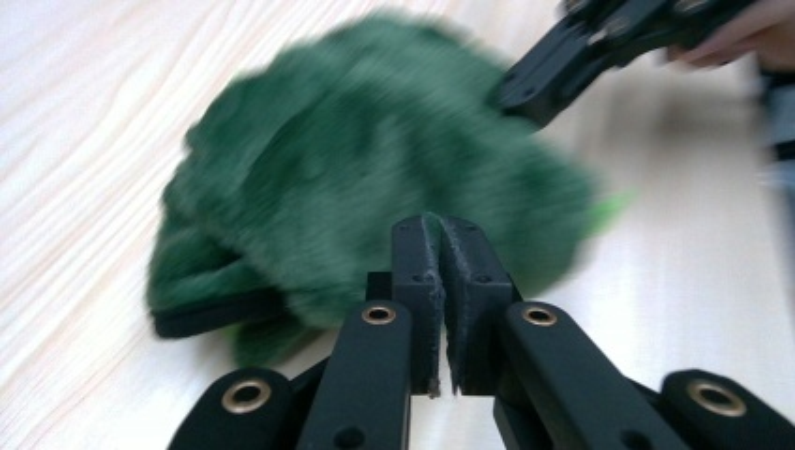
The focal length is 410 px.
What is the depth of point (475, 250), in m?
0.088
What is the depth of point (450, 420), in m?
0.146
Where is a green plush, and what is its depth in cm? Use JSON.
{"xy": [355, 139], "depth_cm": 13.8}
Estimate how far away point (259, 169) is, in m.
0.134
